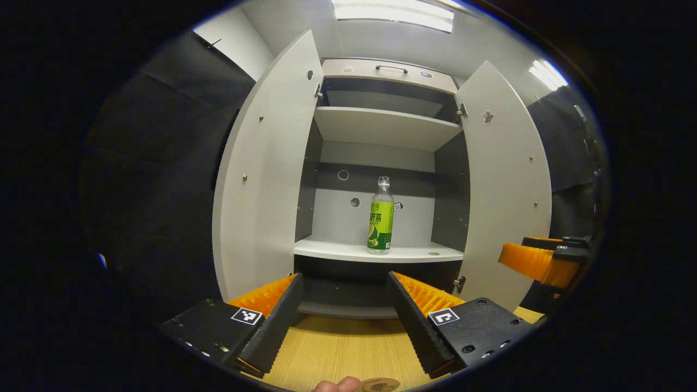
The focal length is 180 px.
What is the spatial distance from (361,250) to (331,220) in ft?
0.693

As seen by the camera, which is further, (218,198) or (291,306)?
(218,198)

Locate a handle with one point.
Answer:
(391, 68)

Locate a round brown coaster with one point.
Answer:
[379,385]

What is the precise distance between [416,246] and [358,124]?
0.503 m

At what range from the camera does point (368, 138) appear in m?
0.605

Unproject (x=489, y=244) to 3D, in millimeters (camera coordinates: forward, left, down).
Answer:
(281, -317, 117)

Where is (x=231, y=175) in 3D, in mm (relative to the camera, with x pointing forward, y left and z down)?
(151, 122, -27)

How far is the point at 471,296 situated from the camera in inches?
10.93

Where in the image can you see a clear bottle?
(381, 216)

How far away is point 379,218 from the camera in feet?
1.314

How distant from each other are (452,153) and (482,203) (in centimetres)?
25.5

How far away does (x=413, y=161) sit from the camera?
0.643 metres

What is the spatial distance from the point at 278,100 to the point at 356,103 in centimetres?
47.0

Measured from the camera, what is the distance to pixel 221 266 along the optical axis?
132 millimetres

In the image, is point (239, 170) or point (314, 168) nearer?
point (239, 170)

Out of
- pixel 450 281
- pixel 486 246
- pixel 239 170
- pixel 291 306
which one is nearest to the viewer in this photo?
pixel 291 306

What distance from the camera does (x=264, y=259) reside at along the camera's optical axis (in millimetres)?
231

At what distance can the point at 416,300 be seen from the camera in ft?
0.306

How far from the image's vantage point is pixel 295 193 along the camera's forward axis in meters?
0.360
